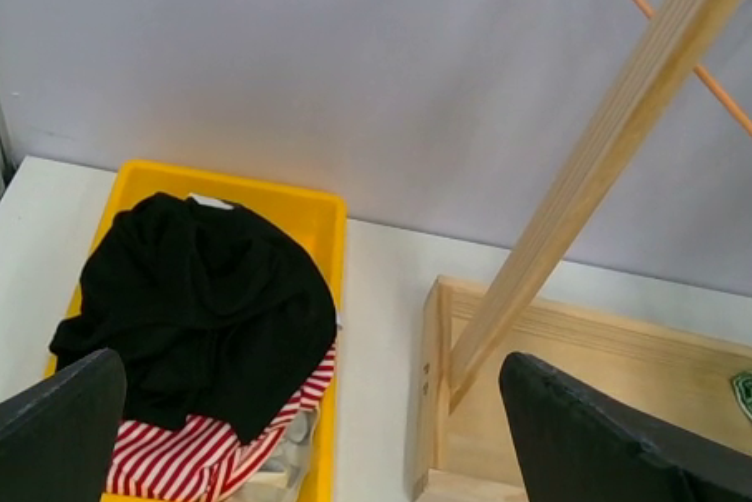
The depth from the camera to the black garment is 0.46m.
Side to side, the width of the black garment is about 0.19m.
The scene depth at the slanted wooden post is 0.39m.
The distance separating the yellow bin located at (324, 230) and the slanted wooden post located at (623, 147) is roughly 0.38m.
